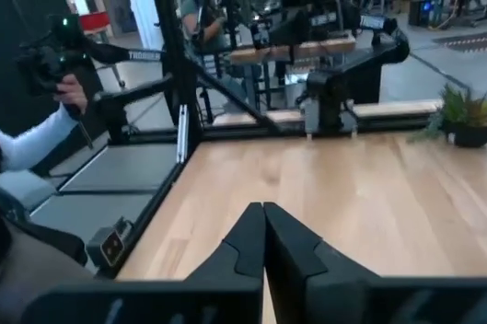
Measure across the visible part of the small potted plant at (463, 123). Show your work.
True size ≈ 11.3 cm
Edges: (458, 146), (471, 90)
Apparent size = √((471 − 458)² + (146 − 90)²) = 57 px
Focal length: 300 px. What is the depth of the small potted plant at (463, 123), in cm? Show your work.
Depth = focal length × true size ÷ apparent size = 300 × 11.3 ÷ 57 = 59.5 cm
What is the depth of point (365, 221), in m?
0.480
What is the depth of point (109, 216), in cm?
188.6
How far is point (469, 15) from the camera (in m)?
4.615
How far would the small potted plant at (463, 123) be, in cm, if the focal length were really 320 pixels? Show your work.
Depth = focal length × true size ÷ apparent size = 320 × 11.3 ÷ 57 = 63.4 cm
